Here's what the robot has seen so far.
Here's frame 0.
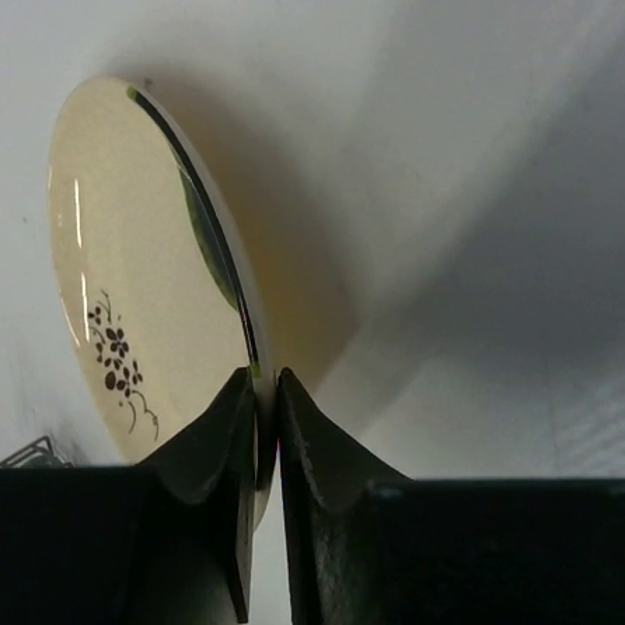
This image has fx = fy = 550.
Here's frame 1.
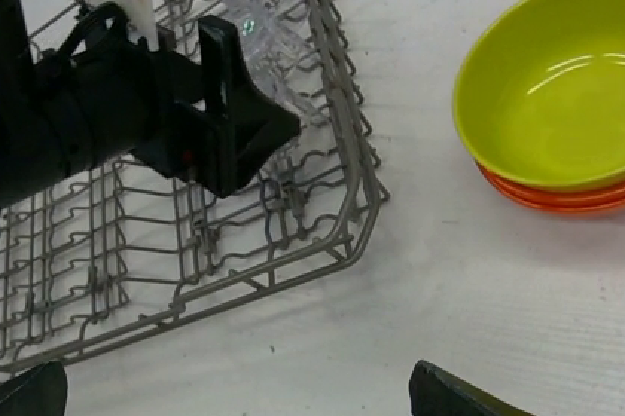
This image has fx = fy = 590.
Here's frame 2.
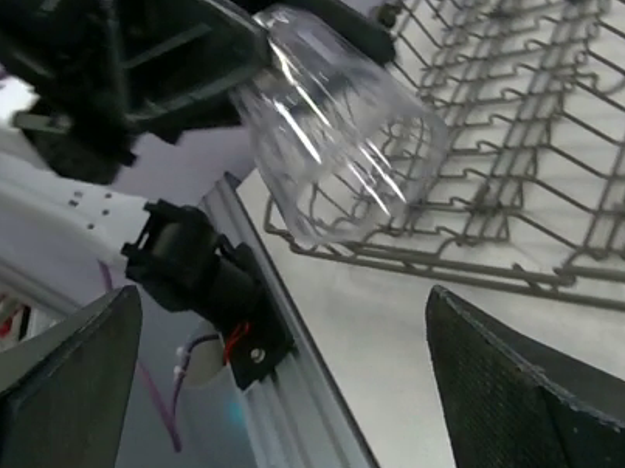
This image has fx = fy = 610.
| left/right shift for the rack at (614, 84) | right 249 mm |
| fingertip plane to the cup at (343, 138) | 57 mm |
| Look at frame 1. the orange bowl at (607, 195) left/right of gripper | right |
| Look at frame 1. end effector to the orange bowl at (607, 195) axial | 119 mm |
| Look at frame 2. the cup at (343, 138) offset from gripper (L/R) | right 20 mm |
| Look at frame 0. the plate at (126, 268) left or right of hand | left |
